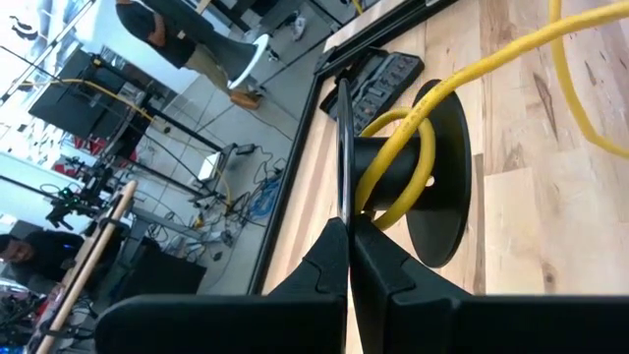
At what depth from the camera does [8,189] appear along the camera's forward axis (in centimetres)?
259.1

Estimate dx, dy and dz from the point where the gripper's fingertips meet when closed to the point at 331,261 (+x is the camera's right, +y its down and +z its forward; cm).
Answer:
(-0.7, 0.0, -3.6)

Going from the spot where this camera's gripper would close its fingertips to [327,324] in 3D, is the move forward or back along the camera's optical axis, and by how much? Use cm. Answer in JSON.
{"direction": "back", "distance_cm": 7.4}

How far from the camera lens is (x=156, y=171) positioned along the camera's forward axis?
2852 millimetres

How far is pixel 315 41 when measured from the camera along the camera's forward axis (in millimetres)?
3275

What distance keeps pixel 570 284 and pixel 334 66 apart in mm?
600

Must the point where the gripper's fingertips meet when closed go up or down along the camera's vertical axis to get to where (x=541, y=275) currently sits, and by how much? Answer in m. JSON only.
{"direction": "down", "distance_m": 0.062}

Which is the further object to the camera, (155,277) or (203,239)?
(203,239)

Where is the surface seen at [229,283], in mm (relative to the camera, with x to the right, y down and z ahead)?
(-594, 703, 2154)

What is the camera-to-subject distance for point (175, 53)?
294.7cm

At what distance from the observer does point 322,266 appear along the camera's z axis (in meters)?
0.070

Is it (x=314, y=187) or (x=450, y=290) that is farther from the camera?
(x=314, y=187)

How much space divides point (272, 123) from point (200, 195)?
3.105ft

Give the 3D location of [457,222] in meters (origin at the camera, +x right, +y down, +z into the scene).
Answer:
(0.046, 0.014, 0.104)

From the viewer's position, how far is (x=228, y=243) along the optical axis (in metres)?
2.452

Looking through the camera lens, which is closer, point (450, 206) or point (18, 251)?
point (450, 206)

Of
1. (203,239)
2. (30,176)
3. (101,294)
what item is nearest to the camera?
(101,294)

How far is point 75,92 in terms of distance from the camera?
2242mm

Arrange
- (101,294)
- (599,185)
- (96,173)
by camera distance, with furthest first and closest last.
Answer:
(96,173), (101,294), (599,185)

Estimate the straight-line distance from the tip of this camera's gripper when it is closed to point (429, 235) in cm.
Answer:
3.7

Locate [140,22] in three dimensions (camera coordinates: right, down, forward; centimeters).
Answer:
(-146.9, -130.9, 261.6)

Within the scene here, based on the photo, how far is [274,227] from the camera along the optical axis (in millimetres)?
587

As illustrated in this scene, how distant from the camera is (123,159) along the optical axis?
260.0 centimetres

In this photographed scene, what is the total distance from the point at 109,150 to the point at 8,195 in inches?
42.10

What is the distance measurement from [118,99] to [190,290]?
1.551m

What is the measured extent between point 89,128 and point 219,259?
4.438 feet

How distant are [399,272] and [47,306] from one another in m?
2.836
